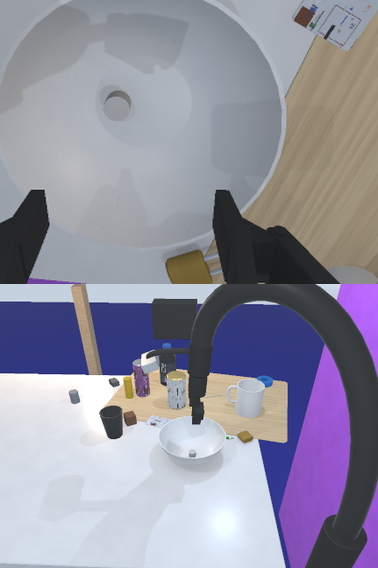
Range to the plug seen at 191,271? I need it in cm. Reply in plain English.
Answer:
The z-distance from the camera to the plug seen at 191,271 is 34.3 centimetres.
Report the depth value at the bowl seen at 172,124. I need it in cm. Reply in plain English.
Answer:
The bowl seen at 172,124 has a depth from the camera of 29.5 centimetres.
From where this photo was taken, how far away is the cap seen at 117,105? I need it in cm. Reply in plain English.
Answer:
The cap seen at 117,105 has a depth from the camera of 26.7 centimetres.
Depth of pixel 288,13 from the viewer? I need it in cm. Reply in plain English.
Answer:
Pixel 288,13 lies at roughly 26.7 centimetres from the camera.
Please tell me whether pixel 65,28 or pixel 199,109 is farther from the camera. Reply in plain English.
Answer:
Of pixel 65,28 and pixel 199,109, the one with the larger depth is pixel 199,109.
Tell me the distance from the viewpoint to pixel 341,118. I need it in cm. Reply in plain English.
Answer:
The camera sees pixel 341,118 at a depth of 30.9 centimetres.
